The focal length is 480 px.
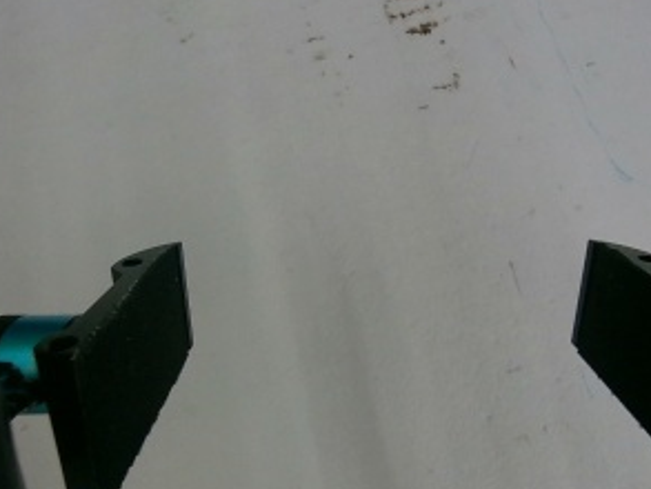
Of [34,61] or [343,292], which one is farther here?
[34,61]

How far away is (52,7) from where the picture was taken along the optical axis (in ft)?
0.81

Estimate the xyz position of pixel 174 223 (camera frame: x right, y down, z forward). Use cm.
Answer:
(-6.9, -1.0, 22.0)

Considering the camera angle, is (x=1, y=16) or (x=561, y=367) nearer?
(x=561, y=367)

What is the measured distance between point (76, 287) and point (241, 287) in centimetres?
7.3

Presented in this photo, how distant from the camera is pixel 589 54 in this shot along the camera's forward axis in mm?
238

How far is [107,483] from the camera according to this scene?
0.227ft

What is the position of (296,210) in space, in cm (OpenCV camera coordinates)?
(-1.3, -1.6, 22.1)

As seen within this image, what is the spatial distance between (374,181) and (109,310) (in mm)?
165

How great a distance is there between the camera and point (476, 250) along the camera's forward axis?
0.22 metres

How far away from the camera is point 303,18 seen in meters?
0.24

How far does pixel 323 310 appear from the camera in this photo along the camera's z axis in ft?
0.69

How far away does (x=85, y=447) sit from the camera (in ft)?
0.21

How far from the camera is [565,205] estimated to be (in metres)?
0.22

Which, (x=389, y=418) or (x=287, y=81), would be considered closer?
(x=389, y=418)

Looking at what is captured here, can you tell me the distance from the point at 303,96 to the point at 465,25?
0.09m

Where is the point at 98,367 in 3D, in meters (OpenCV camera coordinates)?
(-0.032, 0.017, 0.068)

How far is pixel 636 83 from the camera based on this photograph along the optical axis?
0.769ft

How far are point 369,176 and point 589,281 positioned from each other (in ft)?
0.45

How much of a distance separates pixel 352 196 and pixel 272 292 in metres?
0.06

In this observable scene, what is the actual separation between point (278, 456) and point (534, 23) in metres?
0.24
